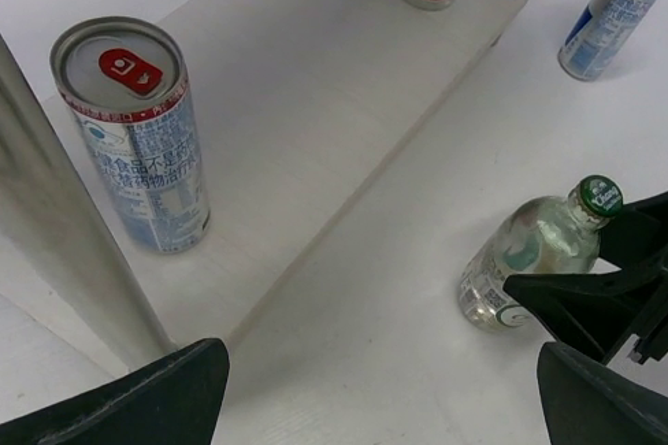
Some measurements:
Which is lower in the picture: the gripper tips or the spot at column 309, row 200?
The gripper tips
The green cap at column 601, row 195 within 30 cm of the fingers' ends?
Yep
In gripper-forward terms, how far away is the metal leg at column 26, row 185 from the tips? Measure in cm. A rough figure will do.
1 cm
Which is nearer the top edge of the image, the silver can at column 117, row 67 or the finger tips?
The silver can at column 117, row 67
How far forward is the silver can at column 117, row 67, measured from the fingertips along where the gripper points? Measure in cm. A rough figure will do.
12 cm
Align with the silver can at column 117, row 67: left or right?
Left
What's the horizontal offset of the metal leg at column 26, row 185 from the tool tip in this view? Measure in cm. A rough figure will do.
8 cm to the left
